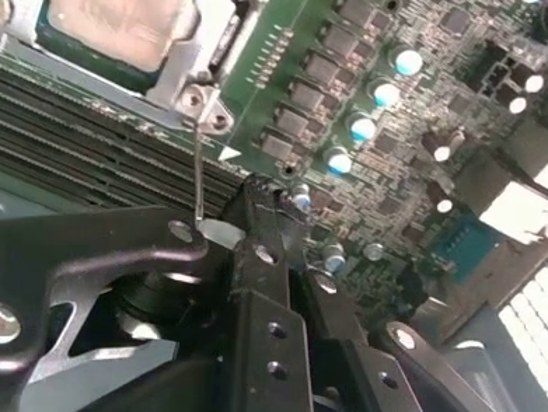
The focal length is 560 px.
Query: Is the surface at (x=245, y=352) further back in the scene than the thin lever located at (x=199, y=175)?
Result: no
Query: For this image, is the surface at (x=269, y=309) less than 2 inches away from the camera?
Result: no
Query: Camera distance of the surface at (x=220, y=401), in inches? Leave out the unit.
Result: 3
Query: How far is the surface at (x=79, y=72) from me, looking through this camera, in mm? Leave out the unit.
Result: 188
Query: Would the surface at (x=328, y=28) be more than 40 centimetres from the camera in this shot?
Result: no
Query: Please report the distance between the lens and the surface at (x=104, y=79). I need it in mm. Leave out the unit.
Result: 190
